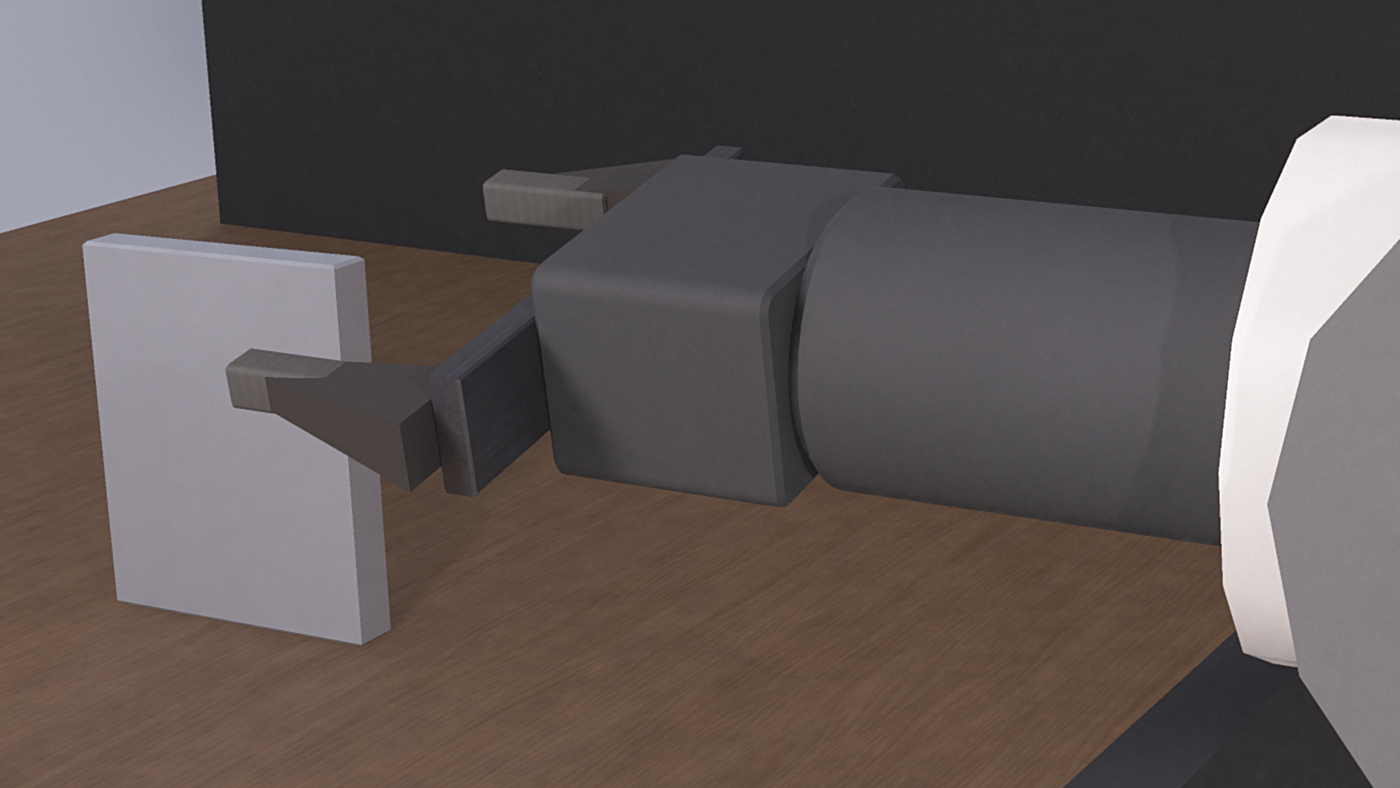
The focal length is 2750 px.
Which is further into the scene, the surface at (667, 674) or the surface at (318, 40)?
surface at (318, 40)
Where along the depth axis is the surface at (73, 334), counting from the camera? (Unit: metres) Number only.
4.64
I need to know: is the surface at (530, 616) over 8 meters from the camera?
No
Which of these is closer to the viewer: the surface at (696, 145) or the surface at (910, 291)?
surface at (910, 291)
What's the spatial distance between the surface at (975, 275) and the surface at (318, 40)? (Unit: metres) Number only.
4.93
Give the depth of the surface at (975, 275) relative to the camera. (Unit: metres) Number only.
0.41
